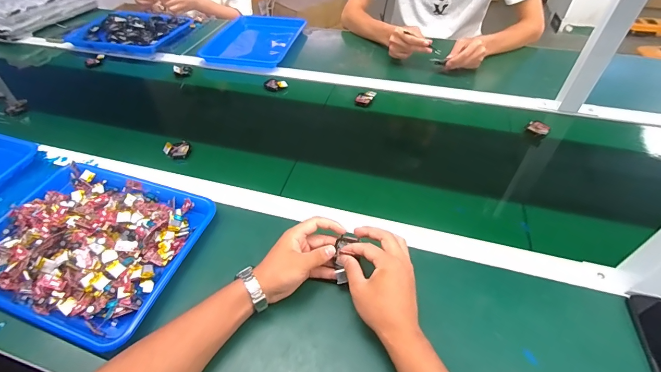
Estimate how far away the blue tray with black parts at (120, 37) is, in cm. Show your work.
Edge pixels: (65, 41), (192, 20)
Actual size ~ 40.1 cm
Apparent size = sqrt((192 - 65)**2 + (41 - 20)**2) = 129 px
Focal length ~ 340 px
Depth = focal length * actual size / apparent size = 340 * 40.1 / 129 = 105.7 cm
